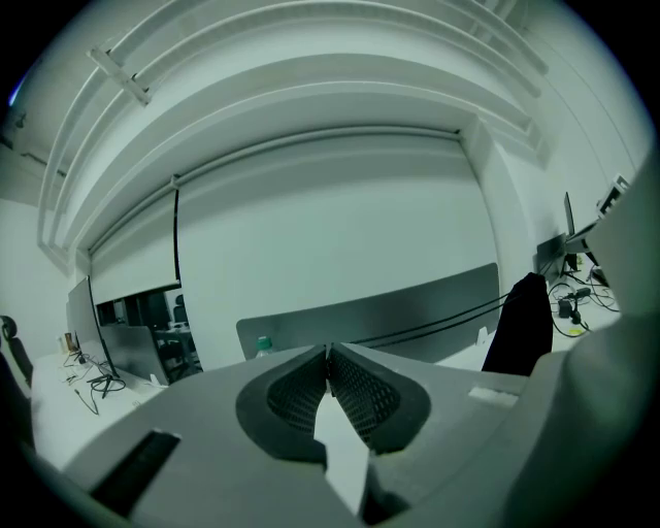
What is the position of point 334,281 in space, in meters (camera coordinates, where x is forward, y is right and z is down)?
(0.623, 0.019, 0.062)

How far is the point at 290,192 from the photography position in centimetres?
63.5

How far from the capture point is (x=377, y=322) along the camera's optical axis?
35.2 centimetres

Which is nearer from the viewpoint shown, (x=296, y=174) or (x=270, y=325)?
(x=270, y=325)

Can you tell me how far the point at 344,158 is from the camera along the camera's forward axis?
64.3 cm

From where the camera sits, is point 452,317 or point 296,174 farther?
point 296,174

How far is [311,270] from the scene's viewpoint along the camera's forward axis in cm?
62.4

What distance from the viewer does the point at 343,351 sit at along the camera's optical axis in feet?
0.313

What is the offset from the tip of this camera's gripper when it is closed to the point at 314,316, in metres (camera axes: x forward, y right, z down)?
(0.239, -0.044, 0.063)

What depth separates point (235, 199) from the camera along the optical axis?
0.633 m

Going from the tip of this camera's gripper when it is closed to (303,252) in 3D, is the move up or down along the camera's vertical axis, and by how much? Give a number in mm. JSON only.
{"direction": "up", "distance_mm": 108}

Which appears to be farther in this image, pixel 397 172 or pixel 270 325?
pixel 397 172

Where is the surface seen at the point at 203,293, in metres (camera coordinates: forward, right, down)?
(0.616, -0.597, 0.132)

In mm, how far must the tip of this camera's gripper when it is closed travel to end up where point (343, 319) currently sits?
252

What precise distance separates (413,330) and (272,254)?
56.6 centimetres

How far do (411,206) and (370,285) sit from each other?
405 millimetres

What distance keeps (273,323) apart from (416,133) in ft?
3.616

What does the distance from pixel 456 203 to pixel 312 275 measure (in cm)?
80.3

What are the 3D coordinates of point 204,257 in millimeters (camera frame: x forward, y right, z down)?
(622, -591, -40)

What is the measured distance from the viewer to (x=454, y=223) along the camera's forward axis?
25.10 inches

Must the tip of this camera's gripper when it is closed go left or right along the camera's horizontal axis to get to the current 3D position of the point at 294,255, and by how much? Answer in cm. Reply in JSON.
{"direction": "left", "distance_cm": 15.2}

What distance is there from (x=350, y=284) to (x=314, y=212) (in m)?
0.331

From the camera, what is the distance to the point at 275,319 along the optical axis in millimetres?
345

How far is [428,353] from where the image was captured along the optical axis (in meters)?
0.355

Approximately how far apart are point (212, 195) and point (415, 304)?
3.133 feet
